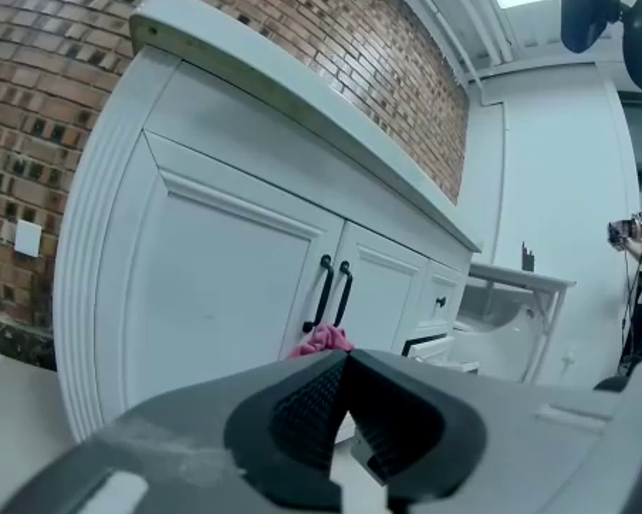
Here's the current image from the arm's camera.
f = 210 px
What's the distance from my viewpoint to point (289, 293) (cm)? Answer in JSON. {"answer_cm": 30.3}
I want to know how far the white cabinet @ (220, 286) is from the camera. Use cm. Answer in JSON. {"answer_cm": 24.8}
depth of point (151, 352)
Use cm. Answer in JSON. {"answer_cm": 21.0}
